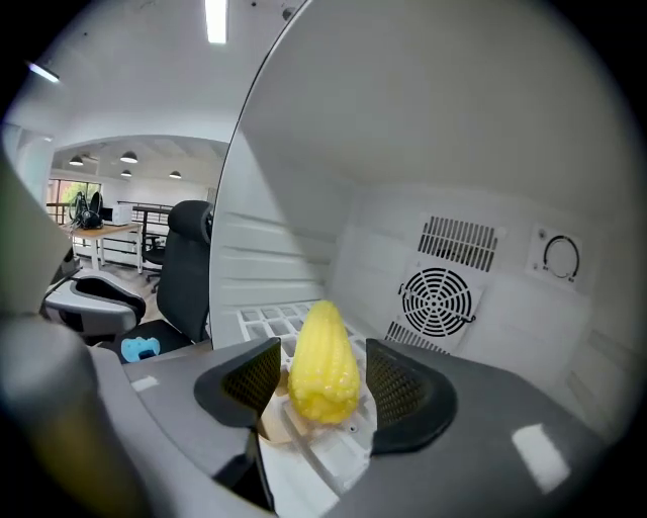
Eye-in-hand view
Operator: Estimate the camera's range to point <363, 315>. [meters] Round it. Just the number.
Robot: 0.24
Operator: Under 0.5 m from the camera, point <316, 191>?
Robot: Yes
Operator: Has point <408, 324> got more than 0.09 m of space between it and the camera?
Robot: Yes
